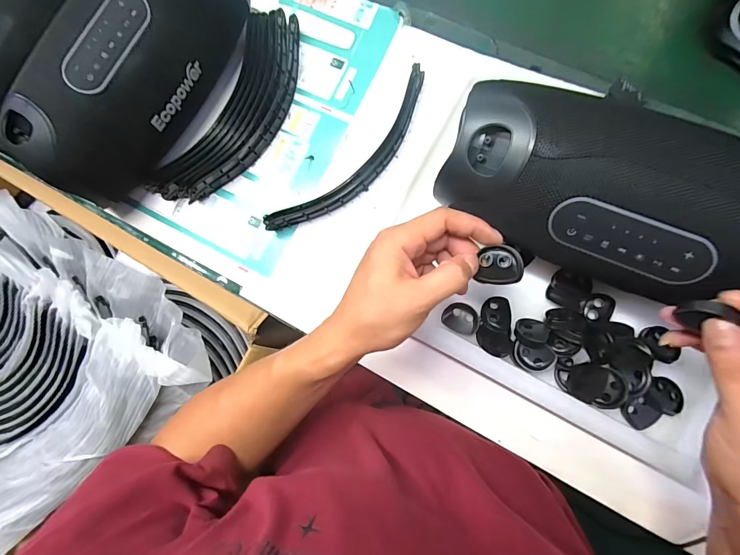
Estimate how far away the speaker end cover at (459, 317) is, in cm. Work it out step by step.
Opposite edges: (440, 319), (478, 319)
Physical size: about 3.8 cm
Apparent size = 478 - 440 = 38 px
Focal length: about 370 px
Distance from the camera = focal length * physical size / apparent size = 370 * 3.8 / 38 = 37.0 cm
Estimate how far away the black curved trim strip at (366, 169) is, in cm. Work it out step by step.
Opposite edges: (423, 72), (268, 231)
Physical size: about 24.9 cm
Apparent size = sqrt((423 - 268)^2 + (231 - 72)^2) = 222 px
Distance from the camera = focal length * physical size / apparent size = 370 * 24.9 / 222 = 41.5 cm
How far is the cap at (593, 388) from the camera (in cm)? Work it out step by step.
Opposite edges: (567, 375), (628, 395)
Physical size: about 5.8 cm
Apparent size = sqrt((628 - 567)^2 + (395 - 375)^2) = 64 px
Distance from the camera = focal length * physical size / apparent size = 370 * 5.8 / 64 = 33.5 cm
